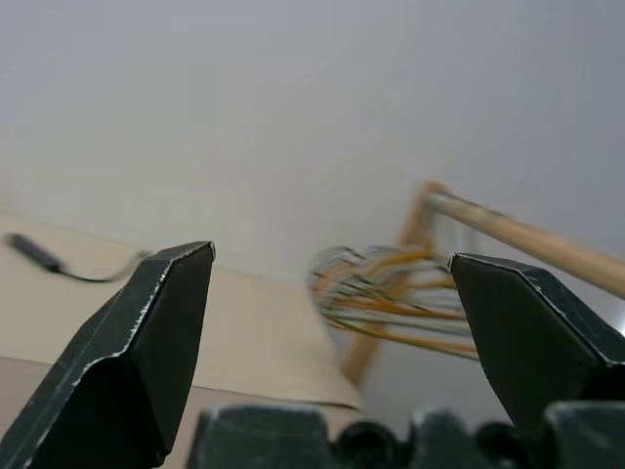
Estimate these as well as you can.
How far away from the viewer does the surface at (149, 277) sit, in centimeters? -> 7.3 cm
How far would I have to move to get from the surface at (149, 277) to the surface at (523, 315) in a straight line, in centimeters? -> 7.2 cm
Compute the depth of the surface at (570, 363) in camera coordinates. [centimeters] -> 6.3 cm
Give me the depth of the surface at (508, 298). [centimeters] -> 7.9 cm
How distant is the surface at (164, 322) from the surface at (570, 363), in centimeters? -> 6.9 cm
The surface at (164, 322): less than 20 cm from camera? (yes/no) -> yes
